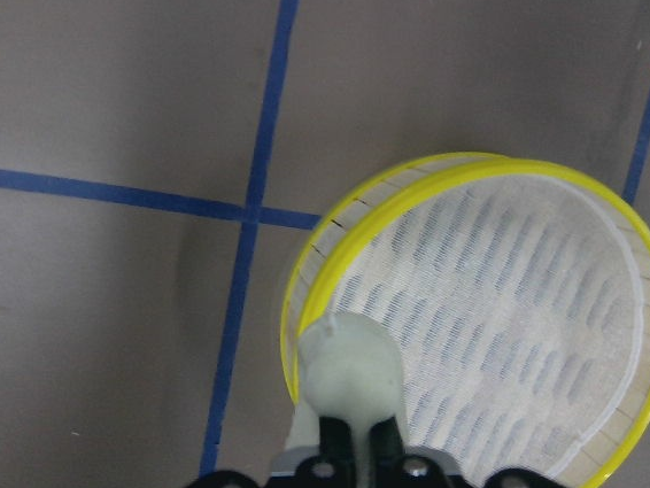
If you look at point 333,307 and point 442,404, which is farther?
point 442,404

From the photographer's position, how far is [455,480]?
0.117 m

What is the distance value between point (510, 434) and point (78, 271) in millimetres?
286

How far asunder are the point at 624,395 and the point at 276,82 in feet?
0.934

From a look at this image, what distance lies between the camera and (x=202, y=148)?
29.9cm

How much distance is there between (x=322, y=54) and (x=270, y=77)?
0.107 ft

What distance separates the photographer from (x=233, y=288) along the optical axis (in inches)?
12.57

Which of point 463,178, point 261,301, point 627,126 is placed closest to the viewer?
point 463,178

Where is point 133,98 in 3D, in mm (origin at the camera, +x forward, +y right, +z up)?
(287, -105, 80)

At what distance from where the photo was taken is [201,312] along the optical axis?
0.319 meters

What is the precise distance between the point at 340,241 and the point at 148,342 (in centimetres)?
13.6

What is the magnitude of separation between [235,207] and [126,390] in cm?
13.0

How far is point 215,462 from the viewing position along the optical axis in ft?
1.117

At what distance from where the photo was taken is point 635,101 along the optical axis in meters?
0.344

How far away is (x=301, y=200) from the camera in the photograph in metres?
0.316

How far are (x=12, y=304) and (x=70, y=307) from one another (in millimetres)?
31

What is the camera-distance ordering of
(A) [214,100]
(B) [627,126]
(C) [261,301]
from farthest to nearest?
(B) [627,126] > (C) [261,301] > (A) [214,100]

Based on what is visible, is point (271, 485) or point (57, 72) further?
point (57, 72)

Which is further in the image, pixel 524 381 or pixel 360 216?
pixel 524 381

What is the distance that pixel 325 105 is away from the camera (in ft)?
1.007

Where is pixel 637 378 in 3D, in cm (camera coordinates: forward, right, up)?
(32.9, 19.1, -8.2)

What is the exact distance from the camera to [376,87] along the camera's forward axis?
31.1cm

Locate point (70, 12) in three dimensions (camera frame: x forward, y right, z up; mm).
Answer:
(272, -133, 122)
